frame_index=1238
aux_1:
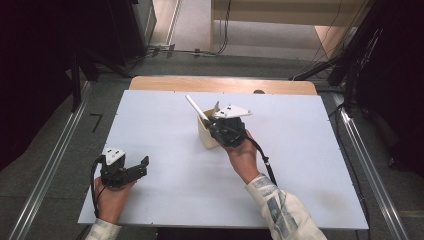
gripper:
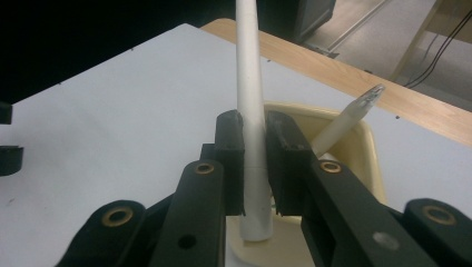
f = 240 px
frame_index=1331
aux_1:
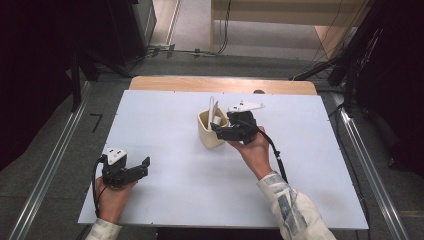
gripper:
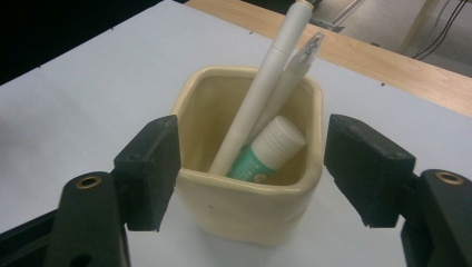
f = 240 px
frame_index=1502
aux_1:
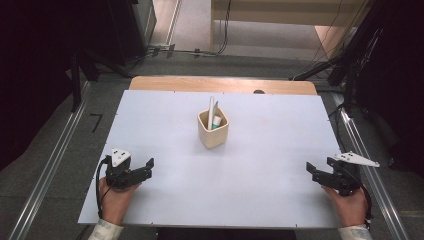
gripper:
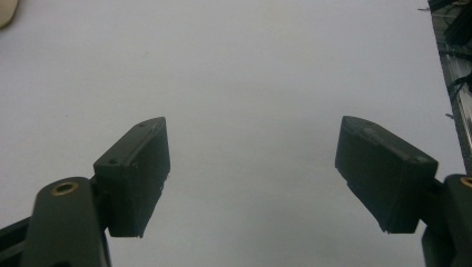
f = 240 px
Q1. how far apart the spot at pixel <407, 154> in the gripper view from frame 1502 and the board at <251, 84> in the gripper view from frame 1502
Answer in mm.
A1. It's about 135 millimeters.

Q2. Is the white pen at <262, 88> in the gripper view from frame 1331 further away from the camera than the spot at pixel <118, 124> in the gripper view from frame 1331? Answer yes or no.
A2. No.

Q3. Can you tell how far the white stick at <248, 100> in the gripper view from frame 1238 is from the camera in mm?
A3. About 105 millimeters from the camera.

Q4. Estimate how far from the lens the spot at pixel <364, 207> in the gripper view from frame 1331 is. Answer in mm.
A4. I'd estimate 80 millimeters.

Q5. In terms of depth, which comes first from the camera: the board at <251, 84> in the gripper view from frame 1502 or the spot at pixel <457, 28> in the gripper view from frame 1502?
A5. The board at <251, 84> in the gripper view from frame 1502 is closer to the camera.

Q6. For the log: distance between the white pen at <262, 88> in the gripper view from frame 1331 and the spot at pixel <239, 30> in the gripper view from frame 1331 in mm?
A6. Estimated: 271 millimeters.

